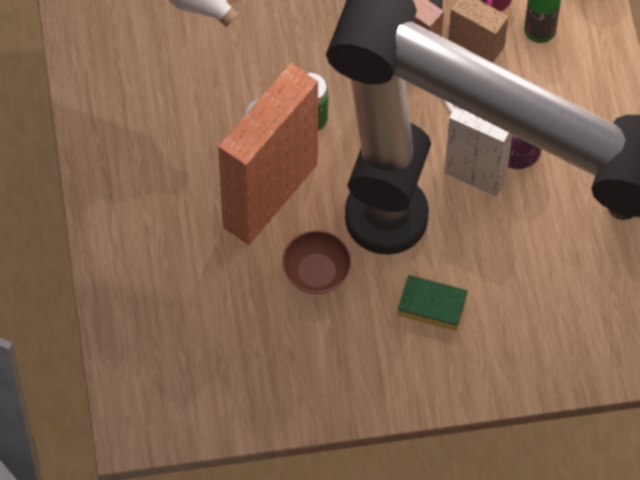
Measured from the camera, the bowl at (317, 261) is 4.7 m away.
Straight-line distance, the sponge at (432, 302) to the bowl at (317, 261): 0.2 m.
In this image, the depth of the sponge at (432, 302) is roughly 4.7 m.
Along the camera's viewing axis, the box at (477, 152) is 4.7 m out.
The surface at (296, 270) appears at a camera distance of 4.7 m.
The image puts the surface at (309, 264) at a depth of 4.7 m.
